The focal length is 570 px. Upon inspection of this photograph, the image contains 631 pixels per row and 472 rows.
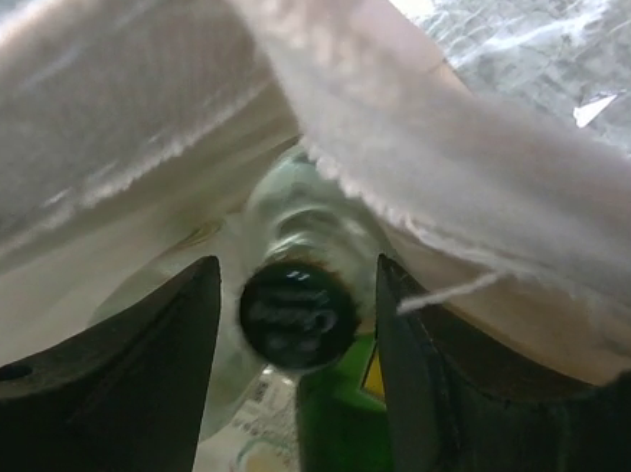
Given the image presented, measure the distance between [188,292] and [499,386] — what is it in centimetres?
6.8

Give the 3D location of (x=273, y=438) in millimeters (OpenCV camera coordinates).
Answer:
(-17, 83, 238)

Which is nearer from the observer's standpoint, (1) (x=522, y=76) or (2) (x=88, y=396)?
(2) (x=88, y=396)

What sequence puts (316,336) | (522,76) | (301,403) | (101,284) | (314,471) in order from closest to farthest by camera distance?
1. (316,336)
2. (314,471)
3. (301,403)
4. (101,284)
5. (522,76)

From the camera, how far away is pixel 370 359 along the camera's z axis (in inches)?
7.56

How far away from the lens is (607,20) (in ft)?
0.79

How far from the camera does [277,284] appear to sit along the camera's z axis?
124mm

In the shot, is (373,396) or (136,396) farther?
(373,396)

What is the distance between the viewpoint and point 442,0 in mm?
251

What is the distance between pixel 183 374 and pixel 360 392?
0.09 m

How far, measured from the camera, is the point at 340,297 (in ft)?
0.41

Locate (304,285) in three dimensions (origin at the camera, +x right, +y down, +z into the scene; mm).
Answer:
(-2, 11, 123)

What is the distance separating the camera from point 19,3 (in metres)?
0.29

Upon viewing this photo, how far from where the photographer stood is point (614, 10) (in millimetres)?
239

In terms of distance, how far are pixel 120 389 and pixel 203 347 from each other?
5.0 centimetres

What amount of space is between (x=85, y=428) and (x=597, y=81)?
0.838 feet

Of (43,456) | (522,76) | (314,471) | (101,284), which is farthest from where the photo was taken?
(522,76)

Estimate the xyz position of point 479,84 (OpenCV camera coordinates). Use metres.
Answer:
(0.076, -0.071, 0.260)

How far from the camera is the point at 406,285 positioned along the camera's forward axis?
0.12 meters

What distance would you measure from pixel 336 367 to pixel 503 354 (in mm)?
115

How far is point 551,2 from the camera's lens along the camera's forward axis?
24.3 cm

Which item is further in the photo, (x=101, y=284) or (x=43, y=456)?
(x=101, y=284)

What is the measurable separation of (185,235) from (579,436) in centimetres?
22.6
